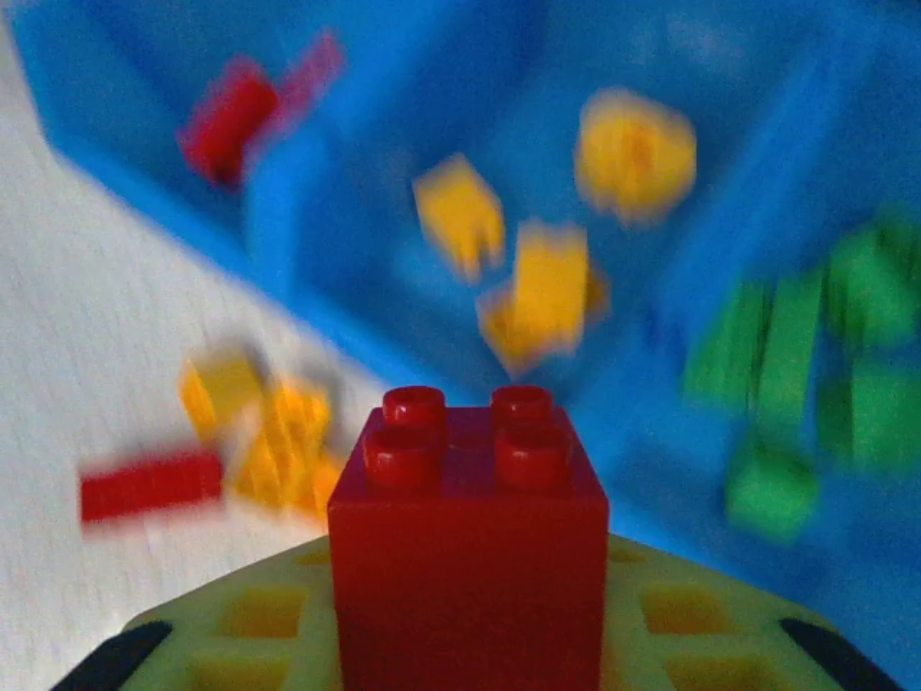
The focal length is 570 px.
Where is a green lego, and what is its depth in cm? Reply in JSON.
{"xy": [772, 485], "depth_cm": 25.5}
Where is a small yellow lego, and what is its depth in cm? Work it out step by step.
Position in the image: (458, 208)
Opposite edges: (428, 172), (499, 263)
Size in pixels = √((499 − 428)² + (263 − 172)²) = 115 px
Physical size ≈ 6.4 cm
Distance = focal length × physical size / size in pixels = 570 × 6.4 / 115 = 31.7 cm
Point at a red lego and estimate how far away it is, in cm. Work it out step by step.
Position in the image: (468, 511)
Opposite edges: (331, 538), (606, 538)
Size in pixels = 606 − 331 = 275 px
Physical size ≈ 3.0 cm
Distance = focal length × physical size / size in pixels = 570 × 3.0 / 275 = 6.2 cm
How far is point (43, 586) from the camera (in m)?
0.29
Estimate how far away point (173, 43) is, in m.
0.31
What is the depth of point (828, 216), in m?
0.31
